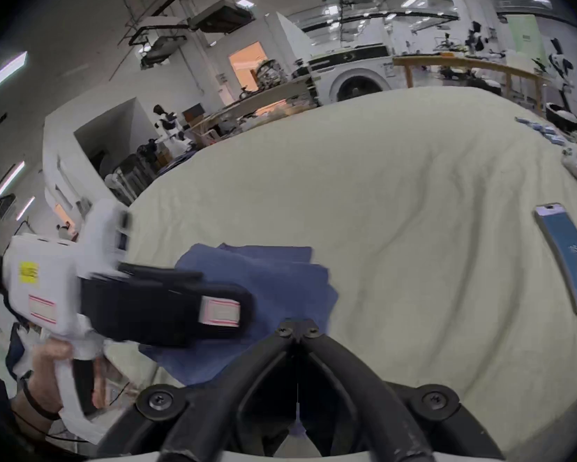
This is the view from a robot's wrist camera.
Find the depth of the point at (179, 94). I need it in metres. 4.306
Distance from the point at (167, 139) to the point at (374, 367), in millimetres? 4443
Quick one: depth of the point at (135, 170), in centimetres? 375.1
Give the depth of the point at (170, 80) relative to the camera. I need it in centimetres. 397.2
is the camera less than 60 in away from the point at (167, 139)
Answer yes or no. no
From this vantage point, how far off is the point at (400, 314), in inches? 5.7
